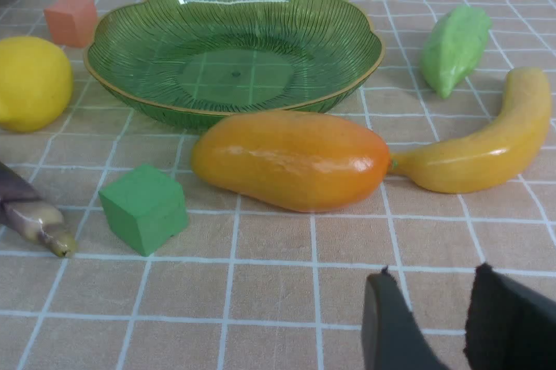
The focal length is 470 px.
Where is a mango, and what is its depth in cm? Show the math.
Pixel: (290, 158)
Edge pixels: (193, 147), (386, 172)
Span in pixels = √((386 − 193)² + (172 − 147)²) = 195 px
Physical span ≈ 11.8 cm
Distance from the camera = focal length × physical span / span in pixels = 470 × 11.8 / 195 = 28.4 cm
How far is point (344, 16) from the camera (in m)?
0.442
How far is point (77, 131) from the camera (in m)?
0.372
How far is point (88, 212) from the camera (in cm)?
30.6
